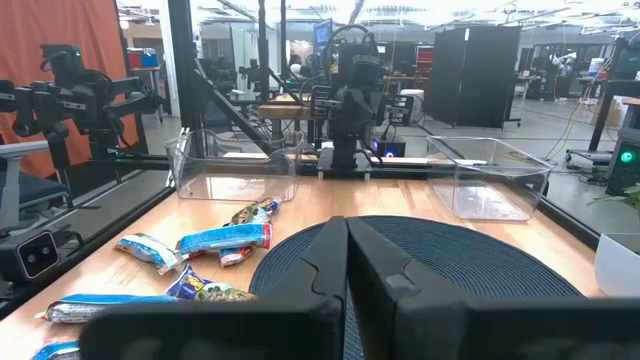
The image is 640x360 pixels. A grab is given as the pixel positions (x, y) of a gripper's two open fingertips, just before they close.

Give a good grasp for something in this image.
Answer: [[132, 267], [173, 246]]

